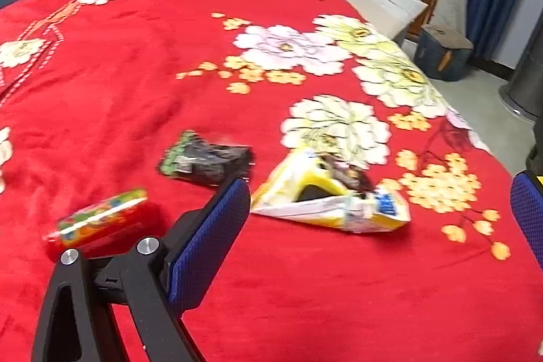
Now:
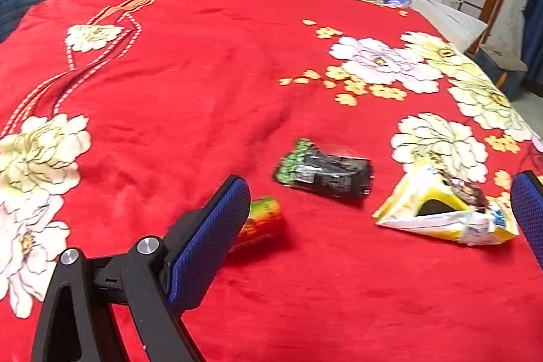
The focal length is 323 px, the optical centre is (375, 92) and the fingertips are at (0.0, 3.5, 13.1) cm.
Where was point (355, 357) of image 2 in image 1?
[225, 349]
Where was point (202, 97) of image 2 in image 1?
[102, 99]
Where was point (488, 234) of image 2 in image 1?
[368, 220]
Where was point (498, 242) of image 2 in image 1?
[387, 229]
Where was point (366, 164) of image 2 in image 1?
[245, 151]
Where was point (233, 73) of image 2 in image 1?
[133, 72]
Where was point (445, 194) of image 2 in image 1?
[321, 179]
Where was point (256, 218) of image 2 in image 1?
[127, 208]
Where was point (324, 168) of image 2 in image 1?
[200, 157]
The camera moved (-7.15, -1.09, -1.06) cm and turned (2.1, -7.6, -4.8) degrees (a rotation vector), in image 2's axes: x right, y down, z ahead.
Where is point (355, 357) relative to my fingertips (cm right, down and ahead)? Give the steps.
Same point in image 1: (225, 349)
Lens distortion: too large to triangulate
Estimated depth ≈ 14.3 cm
Right of the camera ≈ -1.2 cm
Down from the camera ≈ 15.8 cm
Offset = (right, down, depth) − fingertips = (-1.2, 15.8, 14.3) − (0.0, 3.5, 13.1) = (-1.2, 12.3, 1.2) cm
Would the fingertips close on that exact spot? no
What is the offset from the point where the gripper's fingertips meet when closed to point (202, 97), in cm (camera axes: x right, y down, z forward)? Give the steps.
Same point in image 1: (102, 99)
Lens distortion: too large to triangulate
Estimated depth ≈ 28.6 cm
Right of the camera ≈ -17.2 cm
Down from the camera ≈ 0.6 cm
Offset = (right, down, depth) − fingertips = (-17.2, 0.6, 28.6) − (0.0, 3.5, 13.1) = (-17.2, -2.9, 15.5) cm
Would the fingertips close on that exact spot? no
